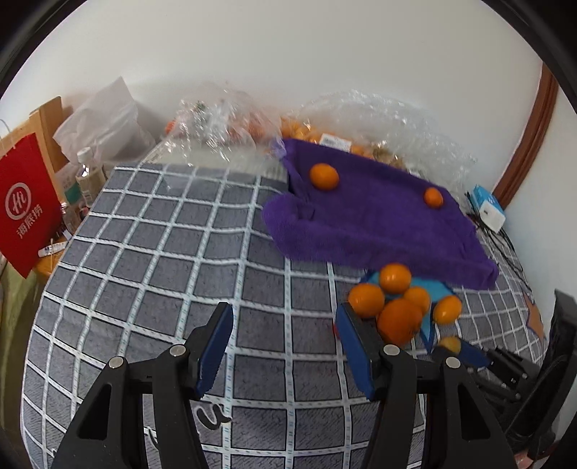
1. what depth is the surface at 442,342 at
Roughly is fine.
about 0.16 meters
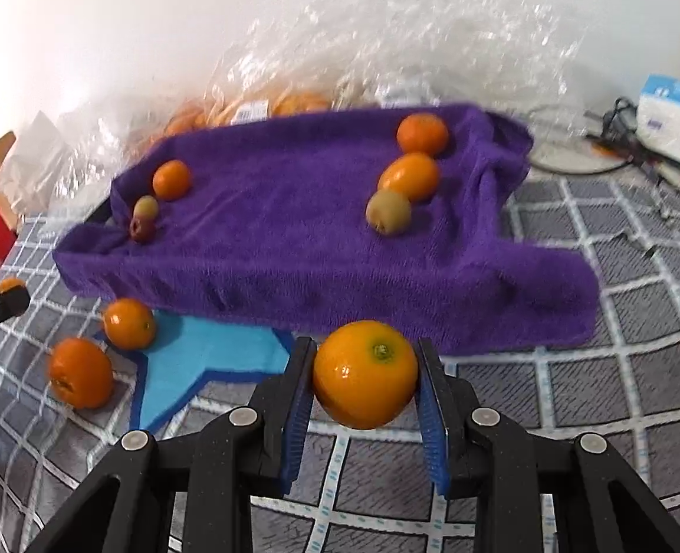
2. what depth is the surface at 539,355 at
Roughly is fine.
about 0.15 meters
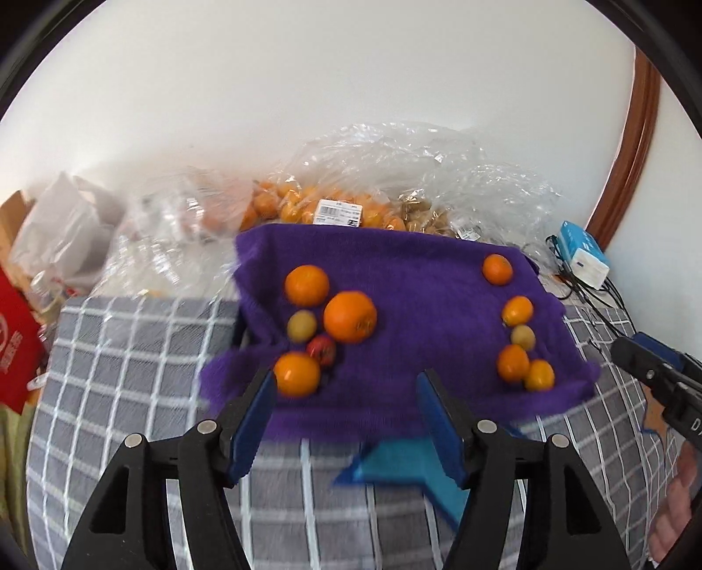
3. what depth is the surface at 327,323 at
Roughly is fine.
about 0.21 meters
